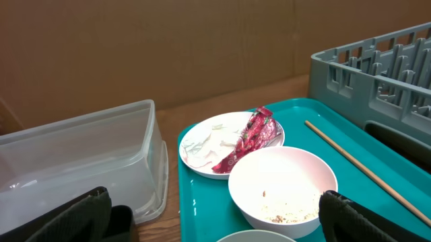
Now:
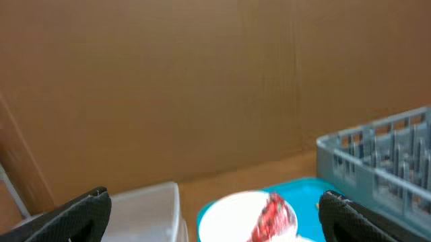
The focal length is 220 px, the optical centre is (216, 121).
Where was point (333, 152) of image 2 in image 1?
[329, 64]
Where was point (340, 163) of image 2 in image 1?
[335, 78]
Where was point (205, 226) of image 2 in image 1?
[186, 145]
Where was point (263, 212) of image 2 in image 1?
[248, 125]
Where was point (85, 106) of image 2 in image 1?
[37, 16]
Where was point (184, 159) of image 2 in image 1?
[164, 83]
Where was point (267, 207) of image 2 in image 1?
[253, 121]
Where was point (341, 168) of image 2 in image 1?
[336, 82]
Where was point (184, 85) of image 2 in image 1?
out of view
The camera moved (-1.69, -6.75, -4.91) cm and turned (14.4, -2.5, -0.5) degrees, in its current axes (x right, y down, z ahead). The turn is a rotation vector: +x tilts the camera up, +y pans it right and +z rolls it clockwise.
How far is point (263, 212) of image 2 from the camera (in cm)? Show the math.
Match in image 1: (248, 125)
Lens distortion: small
With the camera's turn undone = (248, 125) rotated by (-14.4, 2.5, 0.5) degrees = (259, 182)
Shift in y = 182 - 212 = -30 px
Pixels from centre = 182 - 121 = 61 px
Depth = (focal length * move down - pixels from centre * move ahead) / shift = (220 * (-6.75) - 61 * (-4.91)) / (-30) = (-1485 - (-299.51)) / (-30) = -1185.49 / (-30) = 39.5 cm
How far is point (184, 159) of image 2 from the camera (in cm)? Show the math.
Match in image 1: (164, 83)
Lens distortion: small
With the camera's turn undone = (164, 83) rotated by (-14.4, 2.5, 0.5) degrees = (175, 138)
Shift in y = 138 - 159 = -21 px
Pixels from centre = 138 - 121 = 17 px
Depth = (focal length * move down - pixels from centre * move ahead) / shift = (220 * (-6.75) - 17 * (-4.91)) / (-21) = (-1485 - (-83.47)) / (-21) = -1401.53 / (-21) = 66.7 cm
